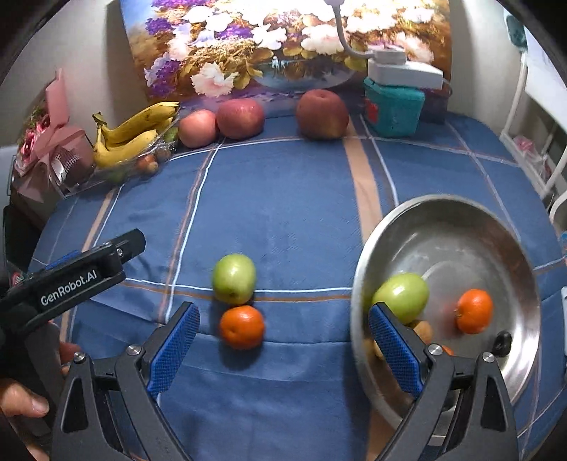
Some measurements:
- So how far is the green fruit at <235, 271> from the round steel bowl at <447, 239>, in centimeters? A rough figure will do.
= 21
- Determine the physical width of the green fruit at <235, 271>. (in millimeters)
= 35
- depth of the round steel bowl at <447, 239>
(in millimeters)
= 182
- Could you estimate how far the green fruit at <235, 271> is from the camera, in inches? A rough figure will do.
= 6
